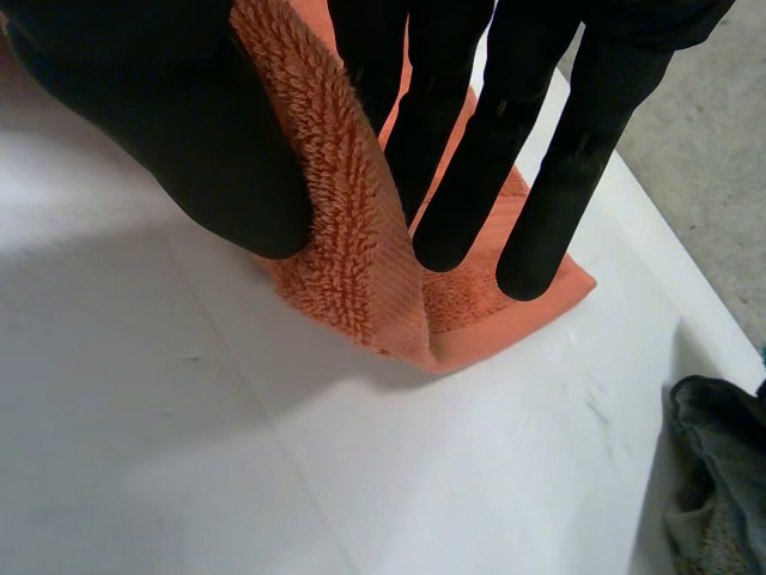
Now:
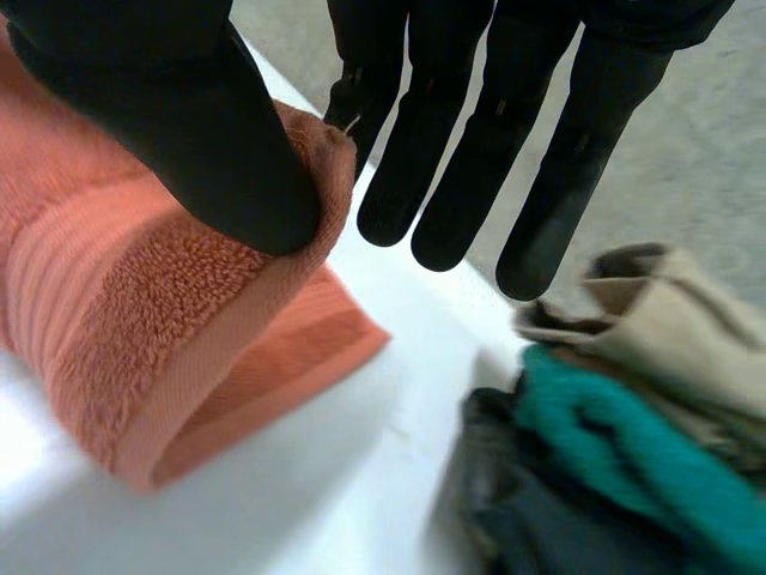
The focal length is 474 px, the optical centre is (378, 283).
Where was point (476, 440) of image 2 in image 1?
[717, 454]
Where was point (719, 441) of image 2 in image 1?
out of view
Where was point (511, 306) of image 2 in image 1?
[708, 274]
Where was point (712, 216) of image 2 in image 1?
out of view
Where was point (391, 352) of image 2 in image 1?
[592, 301]
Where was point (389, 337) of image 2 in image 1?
[592, 282]
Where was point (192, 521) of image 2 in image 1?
[357, 499]
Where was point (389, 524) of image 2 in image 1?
[592, 544]
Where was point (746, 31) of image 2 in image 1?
out of view
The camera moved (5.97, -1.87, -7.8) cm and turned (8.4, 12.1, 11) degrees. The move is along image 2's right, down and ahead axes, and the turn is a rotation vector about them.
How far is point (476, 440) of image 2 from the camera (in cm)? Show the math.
Same point in image 1: (717, 454)
Lens distortion: small
Corrected for the turn = (717, 454) rotated by (-8.4, -12.1, -11) degrees = (626, 454)
Parallax in x = 626 - 476 = 150 px
Pixels from centre = 626 - 378 = 248 px
Depth = (focal length * move right - pixels from centre * move ahead) / parallax = (474 * 5.97 - 248 * (-7.8)) / 150 = (2829.78 - (-1934.4)) / 150 = 4764.18 / 150 = 31.8 cm
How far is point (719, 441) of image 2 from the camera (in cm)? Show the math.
Same point in image 1: out of view, so can't triangulate
Depth by eye ~ 23.1 cm
